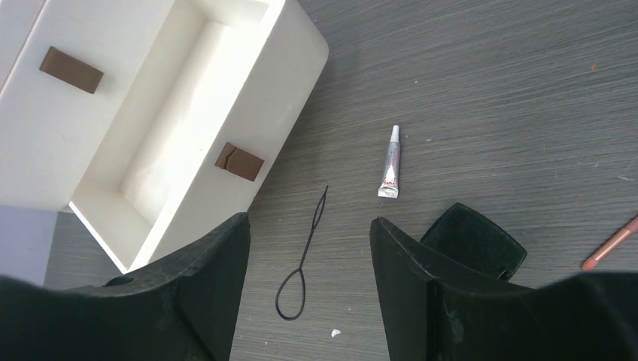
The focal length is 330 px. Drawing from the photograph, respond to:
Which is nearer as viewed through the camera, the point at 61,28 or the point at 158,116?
the point at 61,28

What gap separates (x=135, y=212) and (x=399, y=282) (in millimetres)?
337

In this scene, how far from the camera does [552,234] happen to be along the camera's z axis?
0.246 metres

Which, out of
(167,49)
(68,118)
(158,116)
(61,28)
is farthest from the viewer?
(158,116)

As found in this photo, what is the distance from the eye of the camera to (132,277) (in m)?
0.078

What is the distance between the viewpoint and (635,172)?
0.759 feet

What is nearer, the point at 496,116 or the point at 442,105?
the point at 496,116

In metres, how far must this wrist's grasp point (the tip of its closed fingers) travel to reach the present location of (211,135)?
0.127

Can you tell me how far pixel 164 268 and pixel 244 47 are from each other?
0.302 meters

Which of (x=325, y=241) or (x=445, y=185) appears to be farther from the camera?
(x=325, y=241)

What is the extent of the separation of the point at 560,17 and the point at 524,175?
142mm

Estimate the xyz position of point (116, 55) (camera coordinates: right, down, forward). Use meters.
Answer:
(-0.170, -0.111, 0.275)

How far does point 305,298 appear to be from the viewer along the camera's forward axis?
1.094 ft

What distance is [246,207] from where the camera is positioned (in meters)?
0.300

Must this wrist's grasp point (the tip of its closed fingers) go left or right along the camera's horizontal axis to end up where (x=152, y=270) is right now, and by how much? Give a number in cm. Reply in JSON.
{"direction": "left", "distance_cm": 3.9}

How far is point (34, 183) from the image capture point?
0.914ft

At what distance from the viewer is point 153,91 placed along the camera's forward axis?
1.078 ft

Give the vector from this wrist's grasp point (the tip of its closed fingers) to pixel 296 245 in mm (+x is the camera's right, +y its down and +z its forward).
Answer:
(-17, 48, 202)

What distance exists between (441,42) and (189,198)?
0.280 m

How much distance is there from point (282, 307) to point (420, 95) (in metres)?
0.260

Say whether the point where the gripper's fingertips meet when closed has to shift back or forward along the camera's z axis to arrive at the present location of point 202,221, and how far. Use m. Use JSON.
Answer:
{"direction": "forward", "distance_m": 0.116}

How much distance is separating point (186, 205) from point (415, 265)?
0.657 ft

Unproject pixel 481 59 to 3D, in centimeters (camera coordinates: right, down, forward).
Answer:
(15.5, -11.7, 30.1)

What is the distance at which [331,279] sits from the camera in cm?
32.4

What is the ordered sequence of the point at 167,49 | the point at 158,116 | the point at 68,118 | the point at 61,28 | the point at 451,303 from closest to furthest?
1. the point at 451,303
2. the point at 61,28
3. the point at 68,118
4. the point at 167,49
5. the point at 158,116

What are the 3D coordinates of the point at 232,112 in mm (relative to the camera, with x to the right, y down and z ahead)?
(-60, -53, 237)

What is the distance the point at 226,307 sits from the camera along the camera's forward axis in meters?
0.110
